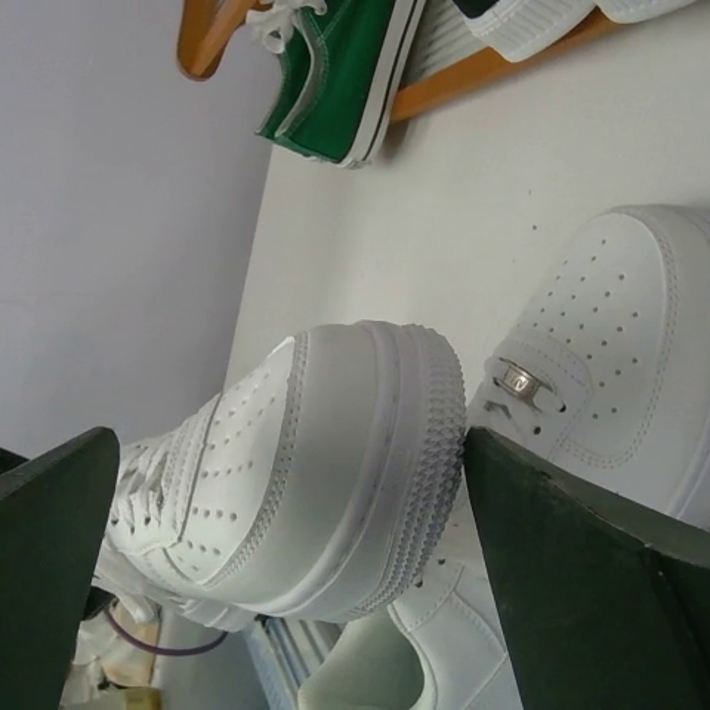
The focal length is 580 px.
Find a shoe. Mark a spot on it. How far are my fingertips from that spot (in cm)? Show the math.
Where the fingertips would meet: pixel (289, 438), depth ≈ 14.9 cm
Shoe: pixel (296, 502), depth ≈ 14.2 cm
Forward = object depth - fingertip depth = 14.2 - 14.9 = -0.7 cm
Right of the fingertips ≈ 0.2 cm
Down from the fingertips ≈ 1.5 cm
Total distance = √(forward² + right² + down²) = √((-0.7)² + 0.2² + 1.5²) = 1.7 cm
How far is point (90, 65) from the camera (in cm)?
75.5
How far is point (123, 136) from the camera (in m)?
0.793
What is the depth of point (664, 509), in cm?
21.5
